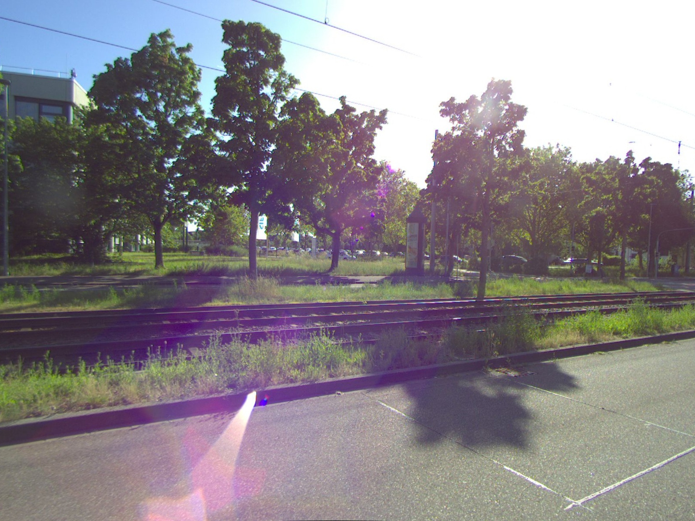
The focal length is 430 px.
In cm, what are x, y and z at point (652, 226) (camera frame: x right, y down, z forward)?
(3750, -403, 5338)

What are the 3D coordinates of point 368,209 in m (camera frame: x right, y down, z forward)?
(1.52, -3.62, 31.77)

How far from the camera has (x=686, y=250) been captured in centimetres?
7178

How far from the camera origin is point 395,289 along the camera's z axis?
1667 cm

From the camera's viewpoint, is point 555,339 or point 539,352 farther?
point 555,339

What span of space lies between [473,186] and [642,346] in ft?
40.9

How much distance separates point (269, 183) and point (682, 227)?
195 feet

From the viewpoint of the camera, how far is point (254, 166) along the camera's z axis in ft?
45.4

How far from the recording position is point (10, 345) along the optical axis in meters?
6.92

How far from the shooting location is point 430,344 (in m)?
6.40

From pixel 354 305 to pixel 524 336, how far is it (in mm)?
6552

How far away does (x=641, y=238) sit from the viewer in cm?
5730

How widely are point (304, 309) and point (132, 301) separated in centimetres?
461

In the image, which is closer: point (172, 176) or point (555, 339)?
point (555, 339)

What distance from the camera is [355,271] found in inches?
1198

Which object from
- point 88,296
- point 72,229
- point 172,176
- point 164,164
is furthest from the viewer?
point 72,229

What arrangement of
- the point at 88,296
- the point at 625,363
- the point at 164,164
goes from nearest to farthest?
the point at 625,363 < the point at 88,296 < the point at 164,164

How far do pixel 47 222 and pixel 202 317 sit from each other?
82.1ft

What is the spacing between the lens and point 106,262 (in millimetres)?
27416

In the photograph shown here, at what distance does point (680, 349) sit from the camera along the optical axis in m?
7.66

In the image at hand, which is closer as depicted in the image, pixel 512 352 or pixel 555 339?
pixel 512 352

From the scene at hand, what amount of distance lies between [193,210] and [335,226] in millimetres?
9993

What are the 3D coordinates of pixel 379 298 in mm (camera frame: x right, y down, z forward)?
(1104, 1236, 14717)
